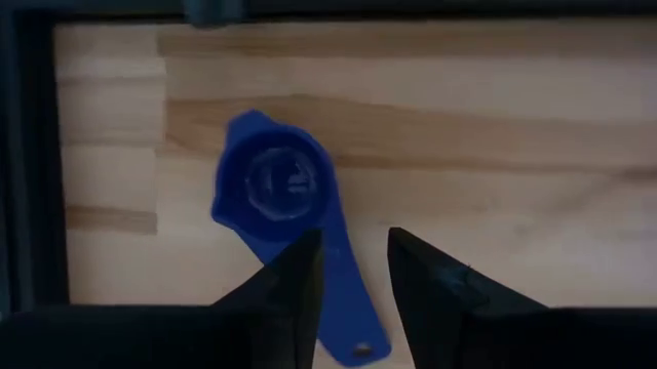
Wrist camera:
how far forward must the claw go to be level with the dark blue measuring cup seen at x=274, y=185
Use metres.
0.054

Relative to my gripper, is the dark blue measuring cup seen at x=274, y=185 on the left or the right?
left

